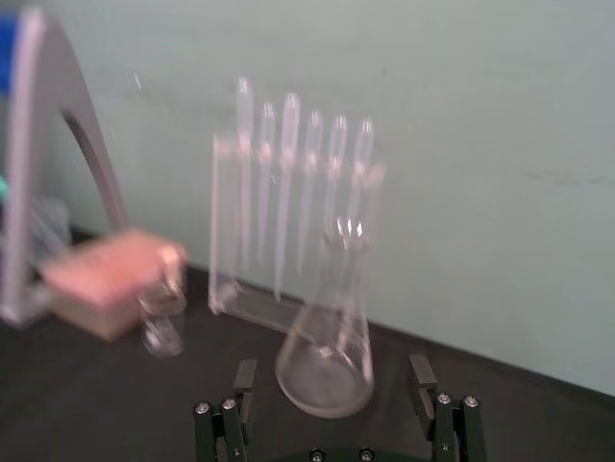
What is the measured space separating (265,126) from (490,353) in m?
0.571

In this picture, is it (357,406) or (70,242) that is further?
(70,242)

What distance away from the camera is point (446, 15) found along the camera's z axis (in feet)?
1.737

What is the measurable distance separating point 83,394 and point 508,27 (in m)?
0.644

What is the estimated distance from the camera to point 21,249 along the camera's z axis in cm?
35.1

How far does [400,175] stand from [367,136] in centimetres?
8.5

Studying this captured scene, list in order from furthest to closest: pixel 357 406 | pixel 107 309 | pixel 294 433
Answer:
pixel 107 309 → pixel 357 406 → pixel 294 433

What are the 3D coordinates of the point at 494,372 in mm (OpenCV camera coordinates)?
(187, 137, 383)

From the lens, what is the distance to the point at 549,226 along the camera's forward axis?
56.8cm

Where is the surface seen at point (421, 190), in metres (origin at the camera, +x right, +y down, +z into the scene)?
(0.181, -0.077, 0.621)

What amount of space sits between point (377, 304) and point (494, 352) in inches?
8.68

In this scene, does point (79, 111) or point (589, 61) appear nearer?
point (79, 111)

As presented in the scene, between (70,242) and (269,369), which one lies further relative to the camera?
(70,242)

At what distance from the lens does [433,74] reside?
0.558m

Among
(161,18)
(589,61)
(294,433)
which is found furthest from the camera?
(161,18)

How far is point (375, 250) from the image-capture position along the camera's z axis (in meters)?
0.688

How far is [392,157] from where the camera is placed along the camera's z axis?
622mm

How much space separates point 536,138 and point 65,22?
91.4cm

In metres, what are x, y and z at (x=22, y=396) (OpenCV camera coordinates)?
(-0.228, 0.125, 0.296)

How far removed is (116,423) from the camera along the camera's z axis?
0.285 metres

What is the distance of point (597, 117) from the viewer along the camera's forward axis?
19.83 inches

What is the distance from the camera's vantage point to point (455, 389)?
1.168ft

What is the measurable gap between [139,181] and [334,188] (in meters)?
0.645
